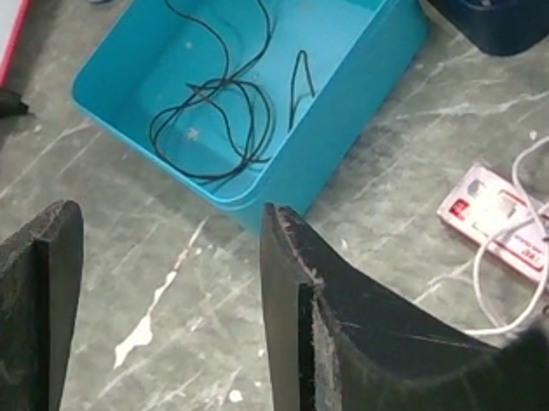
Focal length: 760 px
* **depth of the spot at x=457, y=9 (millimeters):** 442
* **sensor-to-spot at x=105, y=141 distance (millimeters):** 569
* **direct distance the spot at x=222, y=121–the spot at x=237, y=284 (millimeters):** 118
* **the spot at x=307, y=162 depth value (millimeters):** 454
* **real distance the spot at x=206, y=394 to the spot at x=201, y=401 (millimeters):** 5
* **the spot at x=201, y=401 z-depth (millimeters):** 461
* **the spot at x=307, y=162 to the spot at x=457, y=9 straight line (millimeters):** 125
